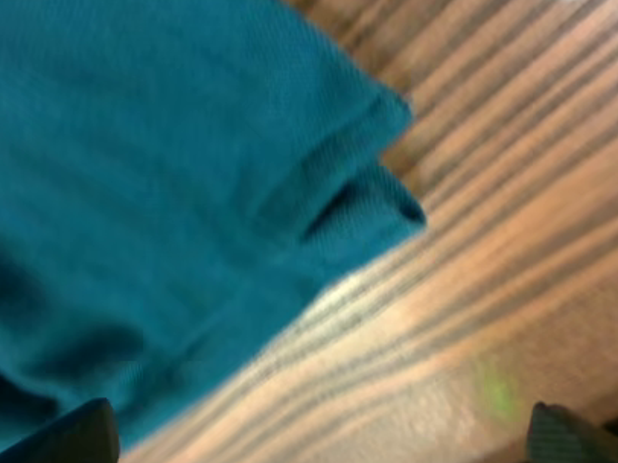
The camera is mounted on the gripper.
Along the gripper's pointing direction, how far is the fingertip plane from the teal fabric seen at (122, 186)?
About 0.044 meters.

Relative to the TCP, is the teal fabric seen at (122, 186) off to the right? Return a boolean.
False

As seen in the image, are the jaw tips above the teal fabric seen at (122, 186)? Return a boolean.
False.

